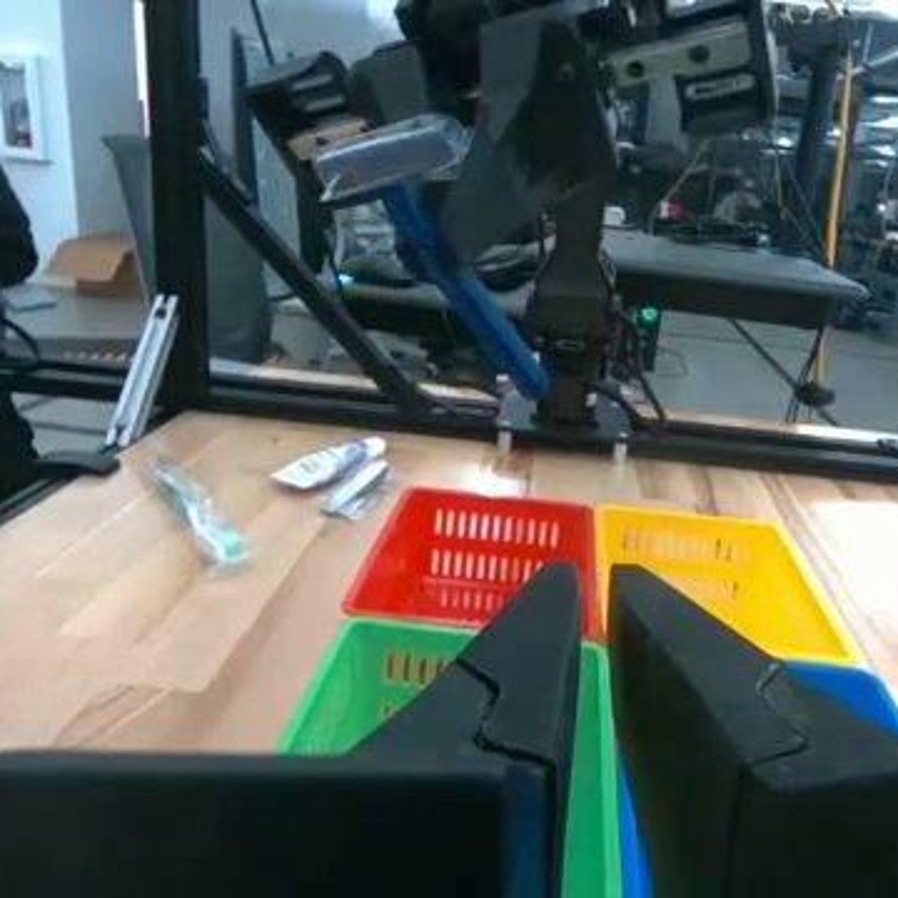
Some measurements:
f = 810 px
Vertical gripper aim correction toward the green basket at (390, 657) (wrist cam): Down.
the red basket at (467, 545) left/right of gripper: Left.
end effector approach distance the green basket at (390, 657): 0.195 meters.
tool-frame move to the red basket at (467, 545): Left 0.051 meters; down 0.168 meters; forward 0.344 meters.
